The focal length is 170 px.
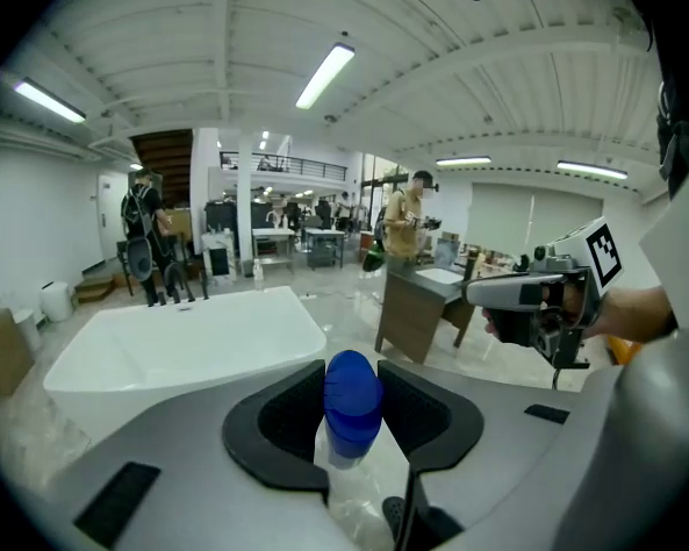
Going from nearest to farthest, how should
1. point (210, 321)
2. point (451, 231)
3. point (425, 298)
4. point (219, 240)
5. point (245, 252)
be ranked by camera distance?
point (210, 321), point (425, 298), point (219, 240), point (245, 252), point (451, 231)

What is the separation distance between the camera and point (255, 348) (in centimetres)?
67.7

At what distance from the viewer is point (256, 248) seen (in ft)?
9.106

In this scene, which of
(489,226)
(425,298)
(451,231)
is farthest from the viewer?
(451,231)

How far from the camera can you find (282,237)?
2926 millimetres

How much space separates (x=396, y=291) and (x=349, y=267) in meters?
2.572

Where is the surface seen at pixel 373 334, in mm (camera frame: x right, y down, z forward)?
(291, 592, 1705)

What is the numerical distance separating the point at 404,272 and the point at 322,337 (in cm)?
76.3

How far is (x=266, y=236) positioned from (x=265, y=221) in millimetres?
436

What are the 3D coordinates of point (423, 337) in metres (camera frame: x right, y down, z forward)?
(0.506, 0.400, 1.036)

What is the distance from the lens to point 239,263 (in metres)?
3.015

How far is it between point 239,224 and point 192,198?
97.6 cm

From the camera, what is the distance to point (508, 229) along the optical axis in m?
3.516

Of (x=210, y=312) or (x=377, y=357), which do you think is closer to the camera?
(x=210, y=312)

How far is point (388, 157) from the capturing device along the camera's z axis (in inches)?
145.81

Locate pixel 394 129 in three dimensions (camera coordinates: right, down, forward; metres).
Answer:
(0.904, -2.697, 2.632)

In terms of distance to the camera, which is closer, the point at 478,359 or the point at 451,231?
the point at 478,359

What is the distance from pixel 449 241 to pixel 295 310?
4977mm

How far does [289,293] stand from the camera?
119.4 centimetres

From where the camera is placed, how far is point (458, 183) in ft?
13.942

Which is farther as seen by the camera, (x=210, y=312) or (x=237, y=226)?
(x=237, y=226)

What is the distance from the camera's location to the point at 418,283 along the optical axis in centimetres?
104.2

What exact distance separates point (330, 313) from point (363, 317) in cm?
37.8
